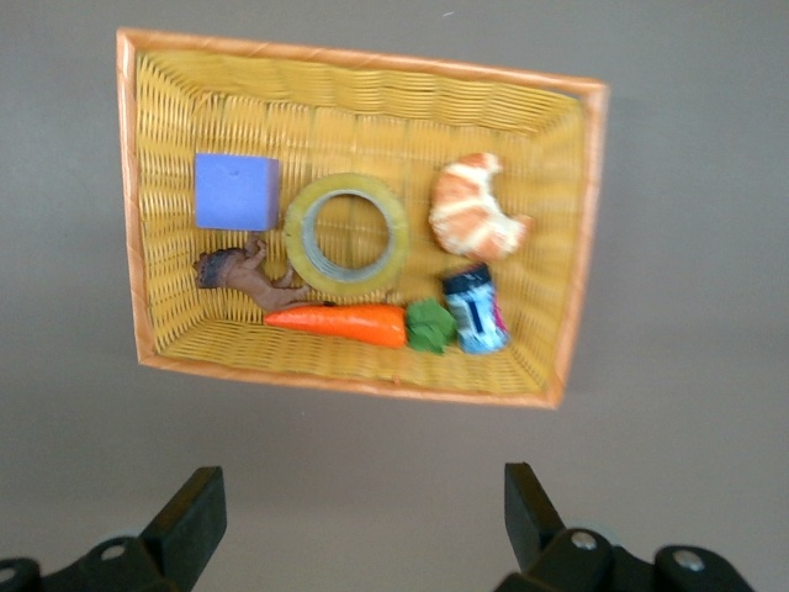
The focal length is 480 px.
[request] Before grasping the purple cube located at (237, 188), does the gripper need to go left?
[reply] Yes
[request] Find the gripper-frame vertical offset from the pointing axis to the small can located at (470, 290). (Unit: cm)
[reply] Up by 3.5 centimeters
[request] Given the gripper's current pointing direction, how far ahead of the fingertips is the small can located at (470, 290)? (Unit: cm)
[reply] 27.7 centimeters
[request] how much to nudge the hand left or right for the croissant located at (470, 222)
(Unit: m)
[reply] Right by 0.077 meters
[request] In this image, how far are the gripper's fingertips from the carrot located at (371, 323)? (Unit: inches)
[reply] 11.5 inches
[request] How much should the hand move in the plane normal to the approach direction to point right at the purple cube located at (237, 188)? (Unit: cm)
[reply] Left by 12.1 centimeters, up by 12.4 centimeters
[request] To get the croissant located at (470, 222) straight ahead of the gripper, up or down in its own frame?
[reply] Up
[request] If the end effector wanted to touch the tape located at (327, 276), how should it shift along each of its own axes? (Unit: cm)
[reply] Left by 5.0 centimeters, up by 4.7 centimeters, forward by 27.9 centimeters
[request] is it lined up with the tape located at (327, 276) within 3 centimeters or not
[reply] No
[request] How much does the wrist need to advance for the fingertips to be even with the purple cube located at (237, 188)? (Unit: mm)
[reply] 253 millimeters
